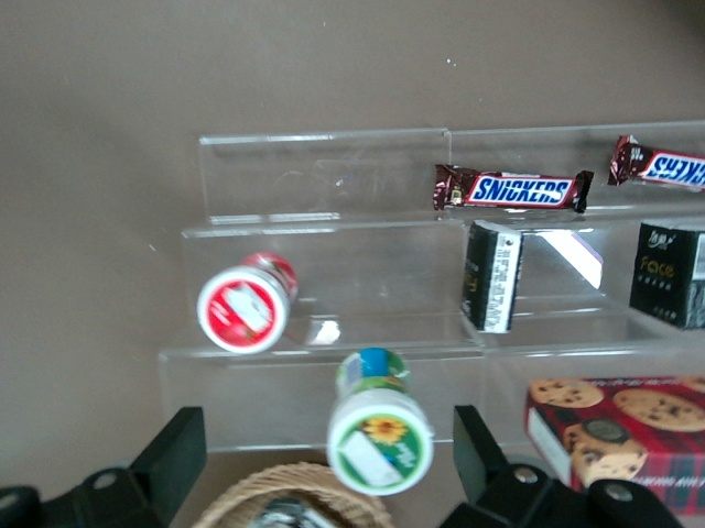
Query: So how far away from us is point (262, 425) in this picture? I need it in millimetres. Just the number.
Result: 315
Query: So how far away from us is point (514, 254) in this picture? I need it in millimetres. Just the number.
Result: 296
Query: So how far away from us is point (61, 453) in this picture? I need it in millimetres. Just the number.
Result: 474
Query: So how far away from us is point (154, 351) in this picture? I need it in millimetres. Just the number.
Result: 454
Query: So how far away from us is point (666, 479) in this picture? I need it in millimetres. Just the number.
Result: 226
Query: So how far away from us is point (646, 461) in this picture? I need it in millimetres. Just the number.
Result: 225
